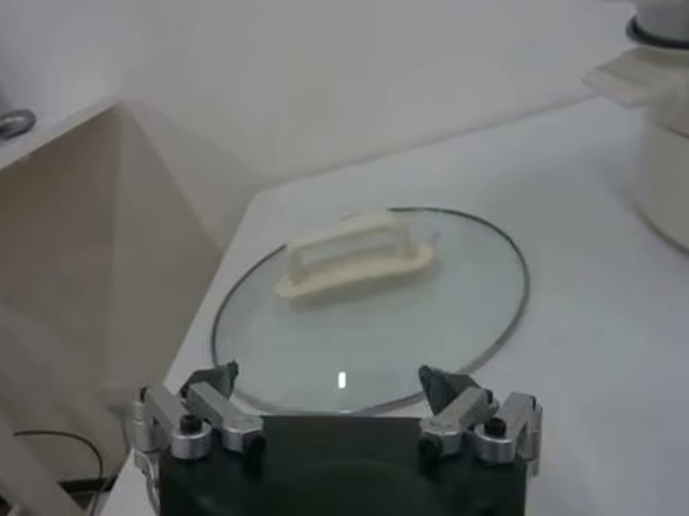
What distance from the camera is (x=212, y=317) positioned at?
453mm

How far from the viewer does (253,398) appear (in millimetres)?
341

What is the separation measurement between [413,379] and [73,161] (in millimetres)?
698

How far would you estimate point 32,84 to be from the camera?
0.681 m

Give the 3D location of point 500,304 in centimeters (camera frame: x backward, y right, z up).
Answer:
(-35.1, 11.5, -3.5)

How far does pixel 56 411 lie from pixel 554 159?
1.185 m

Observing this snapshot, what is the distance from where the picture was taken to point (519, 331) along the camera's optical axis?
1.069 feet

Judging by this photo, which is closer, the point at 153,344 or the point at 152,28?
the point at 152,28

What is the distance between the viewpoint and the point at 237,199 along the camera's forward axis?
75.2 cm

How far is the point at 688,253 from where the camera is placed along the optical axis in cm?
33.8

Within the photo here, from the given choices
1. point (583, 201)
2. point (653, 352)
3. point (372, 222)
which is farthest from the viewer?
point (583, 201)

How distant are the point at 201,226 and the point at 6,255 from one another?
421mm

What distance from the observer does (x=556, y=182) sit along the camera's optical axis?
18.83 inches

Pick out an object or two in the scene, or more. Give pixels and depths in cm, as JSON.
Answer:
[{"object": "lid", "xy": [423, 316], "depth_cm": 36.5}]

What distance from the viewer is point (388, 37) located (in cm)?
62.0

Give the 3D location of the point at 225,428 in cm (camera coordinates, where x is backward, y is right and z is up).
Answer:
(-14.7, -3.9, -5.5)

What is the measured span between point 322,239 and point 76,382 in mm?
913

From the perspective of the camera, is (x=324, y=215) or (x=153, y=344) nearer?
(x=324, y=215)
